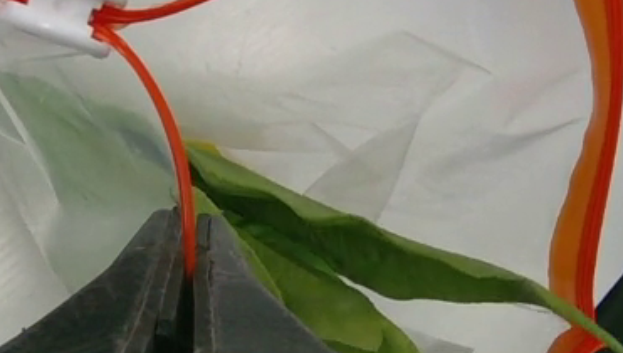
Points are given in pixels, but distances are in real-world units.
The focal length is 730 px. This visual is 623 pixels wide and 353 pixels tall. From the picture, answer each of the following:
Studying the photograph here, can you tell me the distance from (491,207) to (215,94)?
17.3cm

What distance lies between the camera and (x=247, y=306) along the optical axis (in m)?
0.094

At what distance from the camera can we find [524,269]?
43.7 cm

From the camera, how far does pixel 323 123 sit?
407 mm

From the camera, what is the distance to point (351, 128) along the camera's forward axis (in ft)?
1.355

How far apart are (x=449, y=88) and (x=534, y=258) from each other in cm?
11.0

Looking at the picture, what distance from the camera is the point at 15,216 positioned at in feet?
1.084

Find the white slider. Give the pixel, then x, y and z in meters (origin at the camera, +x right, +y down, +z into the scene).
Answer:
[59,2], at (-0.050, -0.035, 0.138)

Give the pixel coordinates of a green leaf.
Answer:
[336, 254]

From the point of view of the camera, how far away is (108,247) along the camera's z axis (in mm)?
339

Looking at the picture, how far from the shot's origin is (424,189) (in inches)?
16.74

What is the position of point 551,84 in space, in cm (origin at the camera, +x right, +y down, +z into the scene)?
(14.8, -5.8, 47.8)

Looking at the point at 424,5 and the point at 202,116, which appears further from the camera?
the point at 424,5

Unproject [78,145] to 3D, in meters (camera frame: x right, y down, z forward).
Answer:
(-0.114, -0.015, 0.343)

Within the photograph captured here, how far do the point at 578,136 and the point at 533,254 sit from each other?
0.086 m

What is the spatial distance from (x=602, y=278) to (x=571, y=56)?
0.463 ft

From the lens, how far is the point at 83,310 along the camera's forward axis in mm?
90

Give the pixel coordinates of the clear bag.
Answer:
(370, 69)

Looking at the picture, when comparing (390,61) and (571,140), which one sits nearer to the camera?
(390,61)

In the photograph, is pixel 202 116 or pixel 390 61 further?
pixel 390 61
